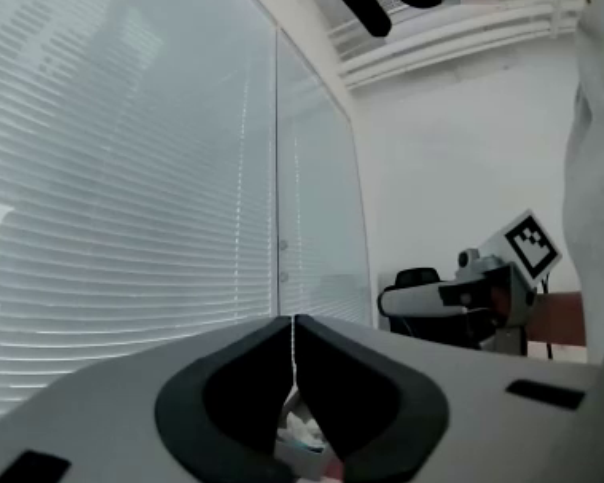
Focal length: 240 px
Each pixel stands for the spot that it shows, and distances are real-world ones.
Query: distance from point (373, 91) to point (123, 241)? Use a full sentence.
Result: The actual distance between point (373, 91) and point (123, 241) is close to 97.8 in.
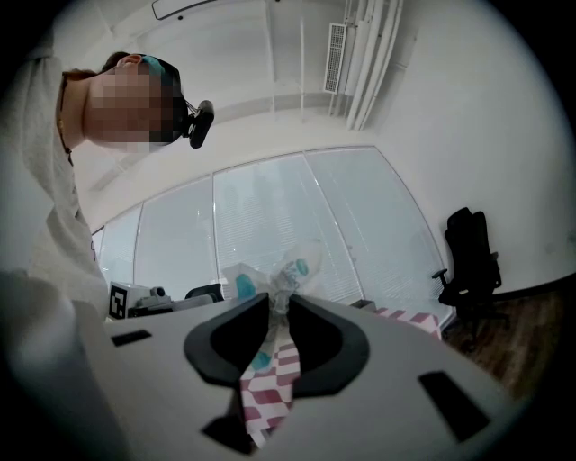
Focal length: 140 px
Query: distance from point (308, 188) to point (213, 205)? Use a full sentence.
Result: The actual distance between point (308, 188) and point (213, 205) is close to 36.8 in.
